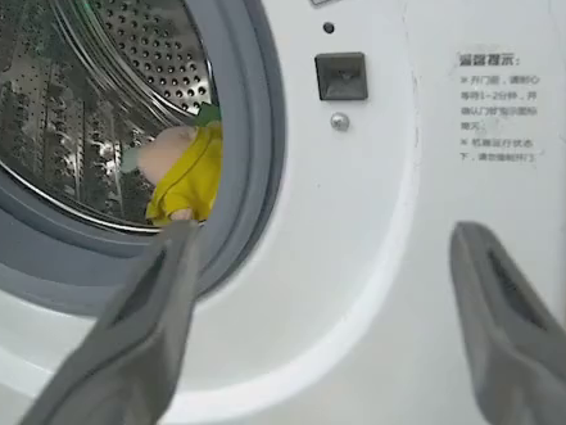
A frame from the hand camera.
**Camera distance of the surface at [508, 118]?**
Around 24 centimeters

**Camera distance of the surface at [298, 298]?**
Around 36 centimeters

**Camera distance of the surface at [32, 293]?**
Around 45 centimeters

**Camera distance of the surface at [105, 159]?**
Around 59 centimeters

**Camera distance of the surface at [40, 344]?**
Around 48 centimeters

